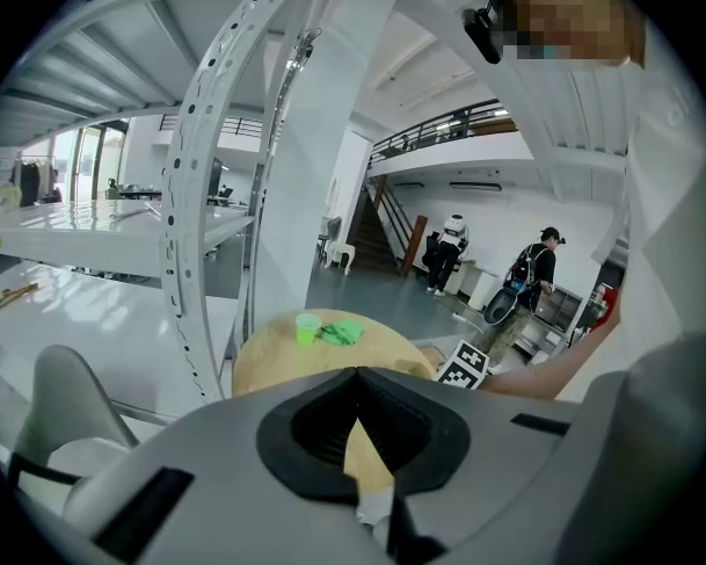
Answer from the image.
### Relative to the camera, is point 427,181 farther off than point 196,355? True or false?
True.

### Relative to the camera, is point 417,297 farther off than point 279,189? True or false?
True.

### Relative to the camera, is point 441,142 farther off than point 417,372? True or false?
True.

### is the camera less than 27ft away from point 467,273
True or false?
True.

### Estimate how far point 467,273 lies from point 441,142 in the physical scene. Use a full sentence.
The segment joining point 441,142 and point 467,273 has a length of 10.0ft.

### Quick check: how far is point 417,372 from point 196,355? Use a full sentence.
In the real scene, point 417,372 and point 196,355 are separated by 1.8ft, point to point.

